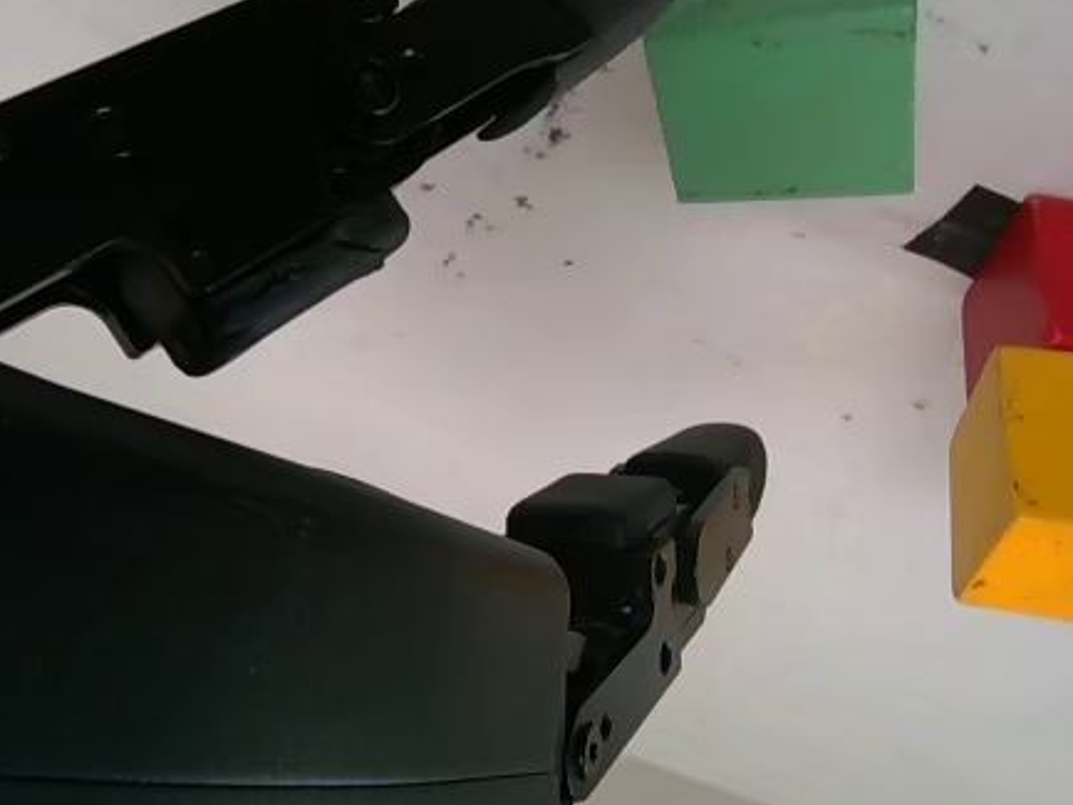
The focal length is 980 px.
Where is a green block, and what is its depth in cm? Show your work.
Location: (779, 60)
Edges: (647, 44), (914, 35)
Size in the image = √((914 - 647)² + (44 - 35)²) = 267 px
Physical size ≈ 4.6 cm
Distance from the camera = focal length × physical size / size in the image = 980 × 4.6 / 267 = 16.9 cm
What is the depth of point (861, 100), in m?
0.181
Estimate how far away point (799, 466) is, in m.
0.373
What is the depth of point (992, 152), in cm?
24.0
